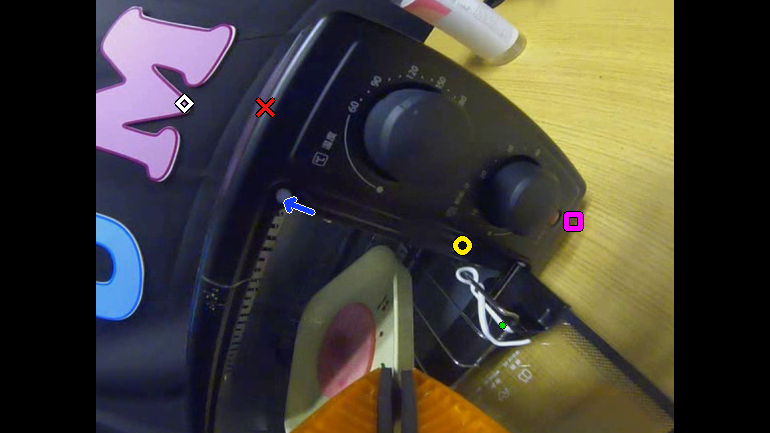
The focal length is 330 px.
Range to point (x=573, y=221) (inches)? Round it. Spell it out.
Eight inches
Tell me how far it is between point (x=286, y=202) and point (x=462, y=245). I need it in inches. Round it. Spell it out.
Three inches
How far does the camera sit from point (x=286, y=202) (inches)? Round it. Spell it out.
Four inches
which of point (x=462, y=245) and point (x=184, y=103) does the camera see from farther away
Point (x=184, y=103)
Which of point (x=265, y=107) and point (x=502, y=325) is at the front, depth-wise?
Point (x=265, y=107)
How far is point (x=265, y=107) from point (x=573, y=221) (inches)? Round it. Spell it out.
Eight inches
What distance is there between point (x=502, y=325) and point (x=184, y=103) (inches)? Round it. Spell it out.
Twenty-five inches
